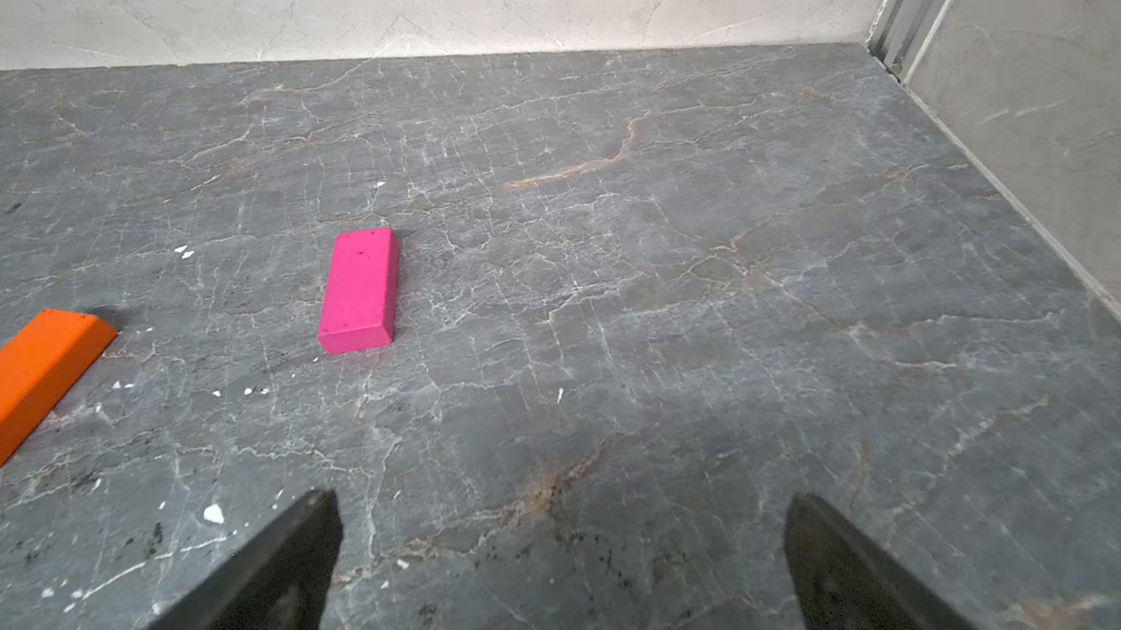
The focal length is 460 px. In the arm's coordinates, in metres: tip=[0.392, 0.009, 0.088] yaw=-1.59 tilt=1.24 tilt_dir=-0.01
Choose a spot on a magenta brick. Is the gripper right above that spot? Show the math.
Magenta brick: pixel (357, 320)
Spot straight below the gripper: (574, 597)
Offset right in the picture ≈ -0.097 m
Offset up in the picture ≈ 0.092 m
Picture right, in the arm's axes = (cos(yaw), sin(yaw)) = (cos(-1.59), sin(-1.59)) = (-0.019, -1.000)
Picture up, in the arm's axes = (-sin(yaw), cos(yaw)) = (1.000, -0.019)
Move = offset right × picture right + offset up × picture up = -0.097 × (-0.019, -1.000) + 0.092 × (1.000, -0.019) = (0.094, 0.095) m
New position = tip + move = (0.392, 0.009) + (0.094, 0.095) = (0.486, 0.104) m
Distance to move = √(0.094² + 0.095²) = 0.134 m
Lined up (within 0.02 m)? 0.134 ≥ 0.02, so no
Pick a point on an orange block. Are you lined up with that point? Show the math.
Orange block: pixel (33, 377)
Spot straight below the gripper: (574, 597)
Offset right in the picture ≈ -0.227 m
Offset up in the picture ≈ 0.067 m
Picture right, in the arm's axes = (cos(yaw), sin(yaw)) = (cos(-1.59), sin(-1.59)) = (-0.019, -1.000)
Picture up, in the arm's axes = (-sin(yaw), cos(yaw)) = (1.000, -0.019)
Move = offset right × picture right + offset up × picture up = -0.227 × (-0.019, -1.000) + 0.067 × (1.000, -0.019) = (0.071, 0.226) m
New position = tip + move = (0.392, 0.009) + (0.071, 0.226) = (0.463, 0.235) m
Distance to move = √(0.071² + 0.226²) = 0.237 m
Lined up (within 0.02 m)? 0.237 ≥ 0.02, so no
